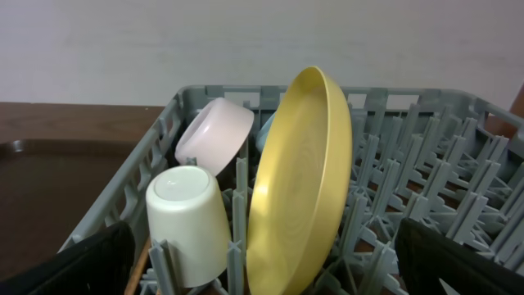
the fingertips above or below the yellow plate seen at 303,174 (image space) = below
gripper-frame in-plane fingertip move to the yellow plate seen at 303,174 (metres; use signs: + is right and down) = (0.039, 0.055)
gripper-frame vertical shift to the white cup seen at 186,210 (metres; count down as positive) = 0.051
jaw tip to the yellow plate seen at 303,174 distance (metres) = 0.156
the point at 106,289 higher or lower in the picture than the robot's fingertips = lower
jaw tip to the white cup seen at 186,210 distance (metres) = 0.112
